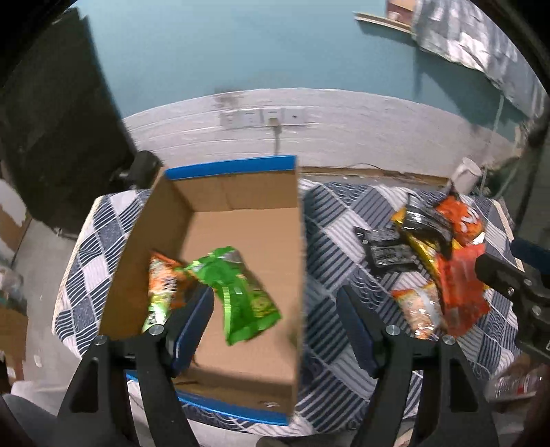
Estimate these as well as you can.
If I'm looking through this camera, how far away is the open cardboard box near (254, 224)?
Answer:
36 cm.
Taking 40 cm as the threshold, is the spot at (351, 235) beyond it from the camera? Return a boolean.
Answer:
False
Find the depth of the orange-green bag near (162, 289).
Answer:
25 cm.
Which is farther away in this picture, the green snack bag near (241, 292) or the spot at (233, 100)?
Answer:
The spot at (233, 100).
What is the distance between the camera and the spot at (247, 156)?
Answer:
92 cm.
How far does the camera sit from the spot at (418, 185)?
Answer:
88 cm.
